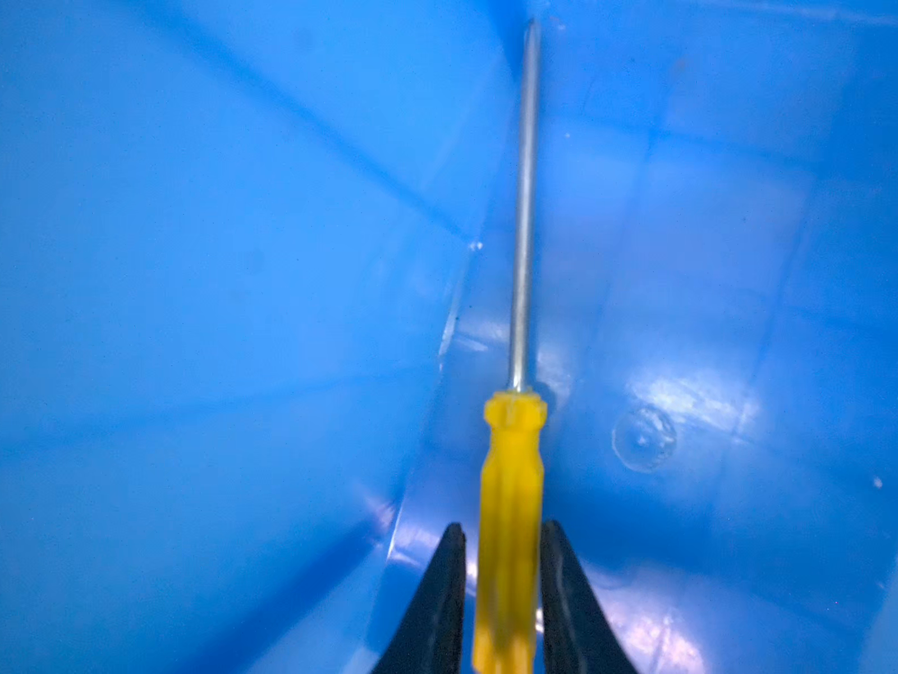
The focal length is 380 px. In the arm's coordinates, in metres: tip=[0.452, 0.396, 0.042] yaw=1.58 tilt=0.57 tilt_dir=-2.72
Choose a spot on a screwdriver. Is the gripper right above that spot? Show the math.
Screwdriver: at (514, 461)
Spot straight below the gripper: (488, 541)
Error right in the picture ≈ 0.008 m
Error up in the picture ≈ 0.022 m
Picture right, in the arm's axes = (cos(yaw), sin(yaw)) = (cos(1.58), sin(1.58)) = (-0.009, 1.000)
Picture up, in the arm's axes = (-sin(yaw), cos(yaw)) = (-1.000, -0.009)
Move = error right × picture right + error up × picture up = 0.008 × (-0.009, 1.000) + 0.022 × (-1.000, -0.009) = (-0.022, 0.008) m
New position = tip + move = (0.452, 0.396) + (-0.022, 0.008) = (0.430, 0.404) m
Distance to move = √((-0.022)² + 0.008²) = 0.023 m
Lined up (within 0.02 m)? 0.023 ≥ 0.02, so no
